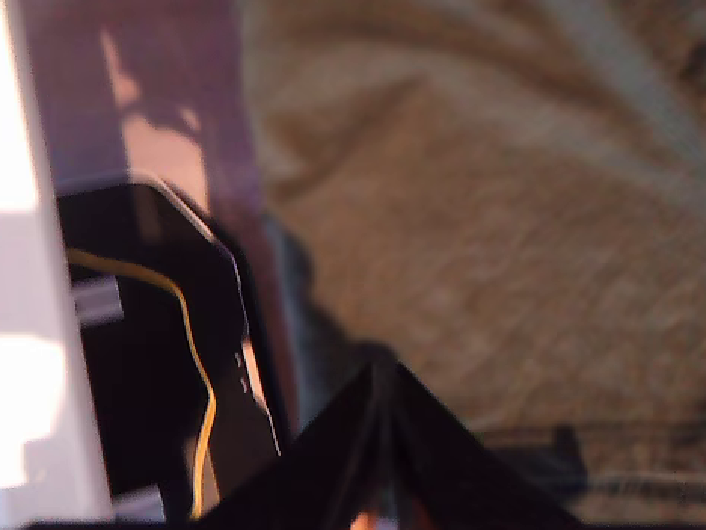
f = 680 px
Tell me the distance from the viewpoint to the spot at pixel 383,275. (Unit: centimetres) It's roughly 21.1 centimetres from the lens.
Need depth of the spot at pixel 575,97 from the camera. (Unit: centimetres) 22.7 centimetres or so.
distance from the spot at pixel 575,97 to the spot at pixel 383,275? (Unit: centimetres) Best guess: 9.0 centimetres.
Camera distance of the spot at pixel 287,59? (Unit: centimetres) It's about 22.0 centimetres away.
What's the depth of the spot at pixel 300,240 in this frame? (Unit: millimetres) 211 millimetres, roughly.
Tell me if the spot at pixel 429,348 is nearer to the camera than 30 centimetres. Yes.
